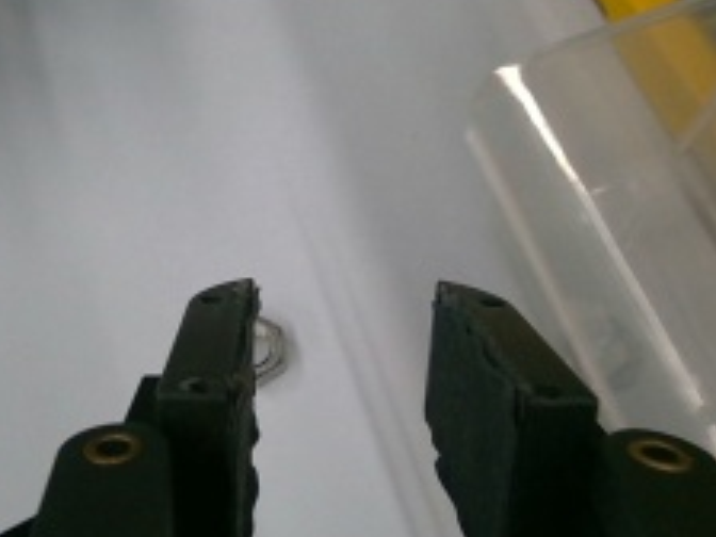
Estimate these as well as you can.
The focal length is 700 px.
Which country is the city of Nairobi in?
Nairobi is in Kenya.

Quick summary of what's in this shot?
Two black gripper fingers are open over a pale surface, with a small metal nut partly hidden by the left finger, a clear plastic container on the right, and something yellow in the top right corner.

How far is the nut at (276, 346) to the point at (385, 36)?
13.7 cm

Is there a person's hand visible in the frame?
No, there's no hand in view.

camera to the point at (404, 113) distance pls
27.5 cm

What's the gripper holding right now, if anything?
Nothing is held between the fingers.

i need the depth for the nut at (276, 346)
23.6 cm

